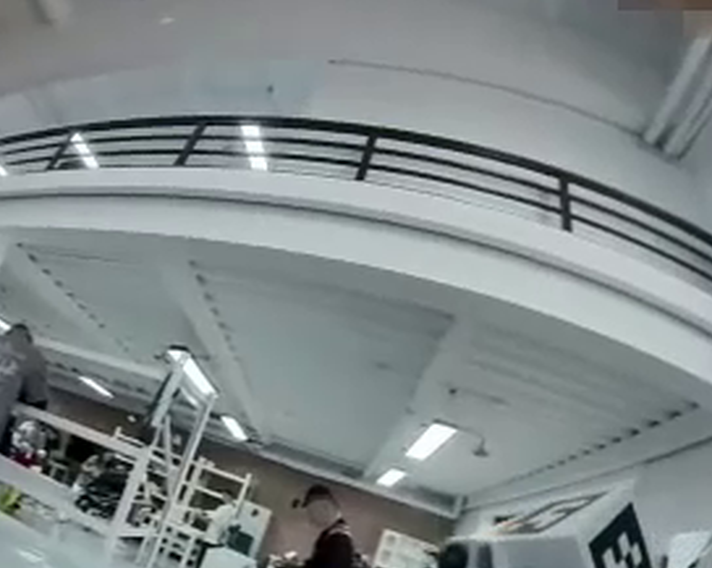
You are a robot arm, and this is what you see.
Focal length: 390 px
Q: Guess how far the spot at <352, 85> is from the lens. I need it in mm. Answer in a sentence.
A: The z-distance from the camera to the spot at <352, 85> is 3469 millimeters.
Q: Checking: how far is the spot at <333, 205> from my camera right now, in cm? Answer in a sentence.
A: Relative to the camera, the spot at <333, 205> sits at a depth of 217.6 centimeters.
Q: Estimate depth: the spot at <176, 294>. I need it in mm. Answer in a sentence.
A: In camera coordinates, the spot at <176, 294> has a depth of 2953 millimeters.
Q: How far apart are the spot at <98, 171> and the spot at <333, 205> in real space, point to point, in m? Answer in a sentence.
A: Going straight from the spot at <98, 171> to the spot at <333, 205> covers 1.591 meters.
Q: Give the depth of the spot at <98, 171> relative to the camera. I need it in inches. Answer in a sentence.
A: In this image, the depth of the spot at <98, 171> is roughly 93.2 inches.
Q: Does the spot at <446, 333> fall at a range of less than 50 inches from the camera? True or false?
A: False
